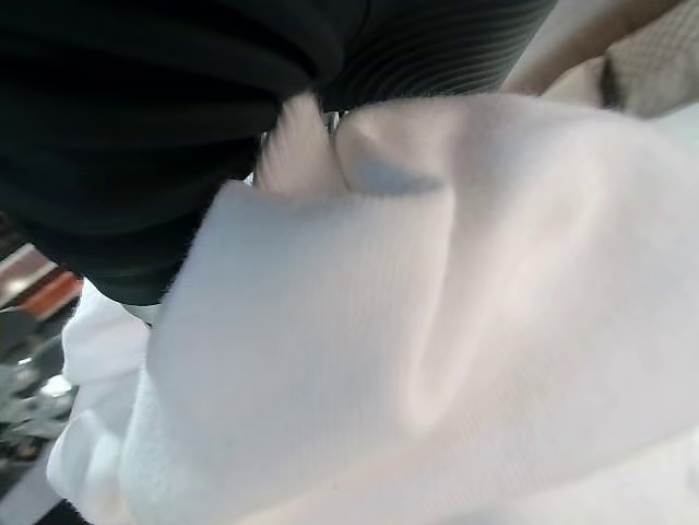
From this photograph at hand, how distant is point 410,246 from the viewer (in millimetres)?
61

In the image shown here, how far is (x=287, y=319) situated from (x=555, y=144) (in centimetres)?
6.1

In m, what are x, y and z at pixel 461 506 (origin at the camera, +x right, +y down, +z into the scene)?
(0.029, 0.051, 0.078)

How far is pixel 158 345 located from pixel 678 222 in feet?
0.38

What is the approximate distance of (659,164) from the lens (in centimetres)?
7.4

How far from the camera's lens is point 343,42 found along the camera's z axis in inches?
2.32

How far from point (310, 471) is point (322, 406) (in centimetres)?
1.5

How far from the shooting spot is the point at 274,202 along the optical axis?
0.213 ft

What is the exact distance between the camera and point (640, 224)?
7.6cm

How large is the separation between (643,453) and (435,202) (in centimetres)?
9.4

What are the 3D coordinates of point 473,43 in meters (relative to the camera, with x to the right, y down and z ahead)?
(0.031, -0.052, 0.076)

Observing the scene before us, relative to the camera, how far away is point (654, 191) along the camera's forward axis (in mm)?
75

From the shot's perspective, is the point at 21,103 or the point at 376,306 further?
the point at 376,306

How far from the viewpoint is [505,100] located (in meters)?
0.07

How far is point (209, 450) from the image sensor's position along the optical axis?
0.07 meters

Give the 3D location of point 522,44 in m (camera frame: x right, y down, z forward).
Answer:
(0.045, -0.055, 0.081)

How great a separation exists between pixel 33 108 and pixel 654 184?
112mm

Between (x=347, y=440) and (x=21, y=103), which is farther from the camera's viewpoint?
(x=347, y=440)

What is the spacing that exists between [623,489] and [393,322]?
108 mm

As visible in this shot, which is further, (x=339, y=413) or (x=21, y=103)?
(x=339, y=413)

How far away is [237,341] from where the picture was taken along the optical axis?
0.07m
